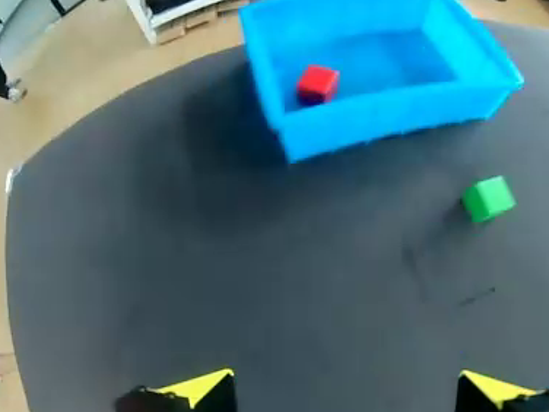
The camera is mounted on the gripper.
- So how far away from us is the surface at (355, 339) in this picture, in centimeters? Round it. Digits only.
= 21
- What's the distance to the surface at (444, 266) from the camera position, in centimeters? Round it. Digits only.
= 22
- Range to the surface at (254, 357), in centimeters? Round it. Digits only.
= 22
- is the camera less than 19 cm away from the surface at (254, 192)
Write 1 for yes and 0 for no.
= 0
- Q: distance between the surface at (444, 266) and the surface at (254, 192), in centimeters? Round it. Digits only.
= 17
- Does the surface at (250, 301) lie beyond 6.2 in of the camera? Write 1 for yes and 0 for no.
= 1
